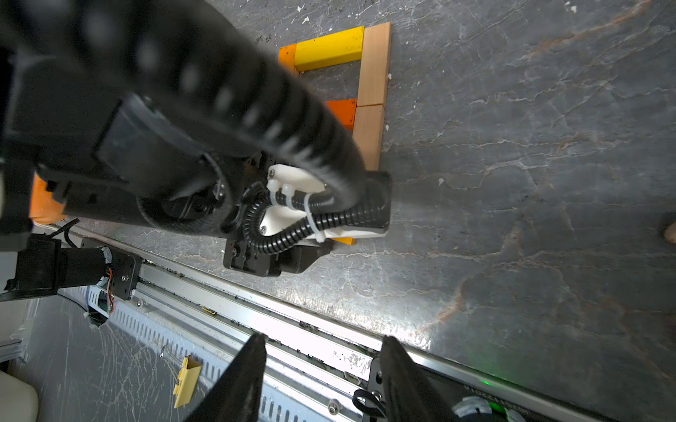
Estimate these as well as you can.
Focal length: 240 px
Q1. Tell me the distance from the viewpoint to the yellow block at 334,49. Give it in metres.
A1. 0.285

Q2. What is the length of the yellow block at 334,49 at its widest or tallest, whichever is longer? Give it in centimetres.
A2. 8.9

